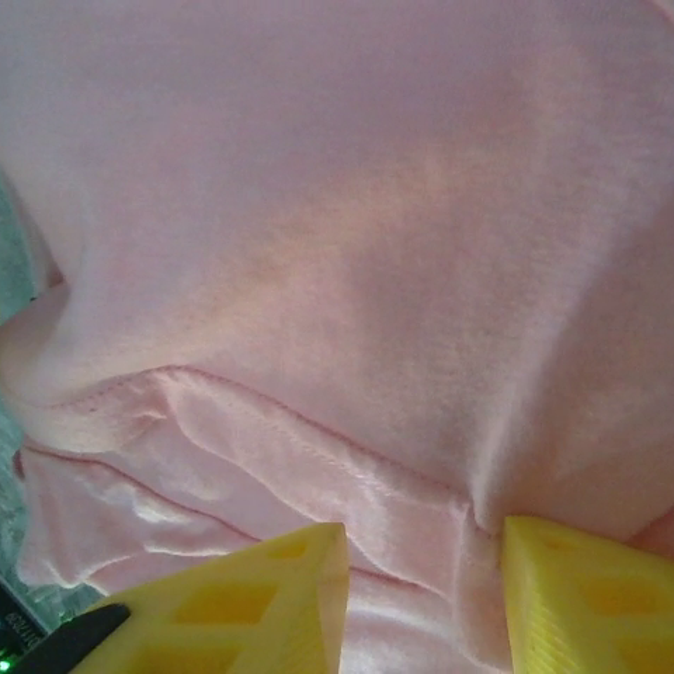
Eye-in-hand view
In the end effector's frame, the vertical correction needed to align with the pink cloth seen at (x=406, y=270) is 0.04 m up.
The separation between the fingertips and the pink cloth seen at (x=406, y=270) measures 0.05 m.
